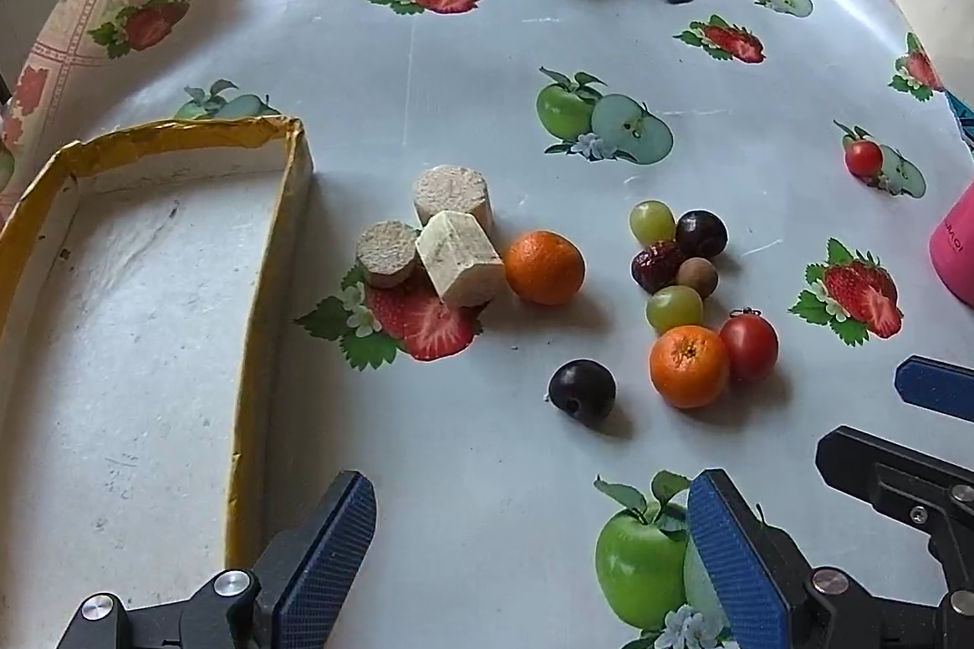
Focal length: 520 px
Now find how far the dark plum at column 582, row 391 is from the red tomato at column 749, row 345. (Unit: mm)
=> About 80 millimeters.
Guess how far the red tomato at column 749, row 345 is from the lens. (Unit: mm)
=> Around 217 millimeters.
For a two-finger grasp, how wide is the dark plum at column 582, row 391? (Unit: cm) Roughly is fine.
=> About 3 centimeters.
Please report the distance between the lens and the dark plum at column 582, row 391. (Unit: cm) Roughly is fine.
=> The depth is 21 centimeters.
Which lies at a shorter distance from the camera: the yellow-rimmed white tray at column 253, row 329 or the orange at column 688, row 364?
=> The yellow-rimmed white tray is nearer.
